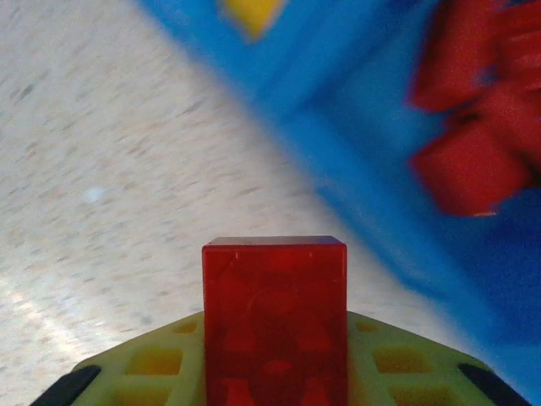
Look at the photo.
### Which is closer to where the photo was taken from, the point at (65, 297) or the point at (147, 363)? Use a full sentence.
Of the point at (65, 297) and the point at (147, 363), the camera is closer to the point at (147, 363).

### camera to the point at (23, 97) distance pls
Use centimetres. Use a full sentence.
The z-distance from the camera to the point at (23, 97) is 17 centimetres.

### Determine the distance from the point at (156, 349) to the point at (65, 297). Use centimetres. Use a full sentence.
The direct distance between the point at (156, 349) and the point at (65, 297) works out to 13 centimetres.

